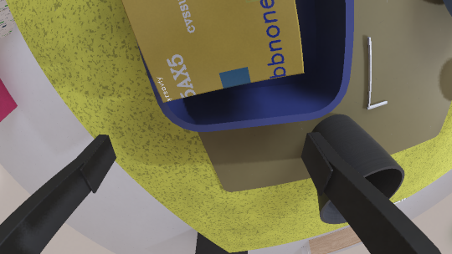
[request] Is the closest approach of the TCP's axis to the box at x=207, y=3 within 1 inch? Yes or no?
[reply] no
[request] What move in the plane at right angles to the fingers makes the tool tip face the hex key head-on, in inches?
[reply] 6.2 to the right and 0.9 up
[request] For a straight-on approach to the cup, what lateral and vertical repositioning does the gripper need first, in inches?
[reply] 4.5 to the right and 1.0 down
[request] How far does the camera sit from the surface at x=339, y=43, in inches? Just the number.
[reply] 4.0
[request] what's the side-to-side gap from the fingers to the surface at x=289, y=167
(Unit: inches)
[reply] 3.7 to the right
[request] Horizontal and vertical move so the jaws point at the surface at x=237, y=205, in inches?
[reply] 1.4 to the right and 7.8 down
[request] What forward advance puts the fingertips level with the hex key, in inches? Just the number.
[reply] 3.1
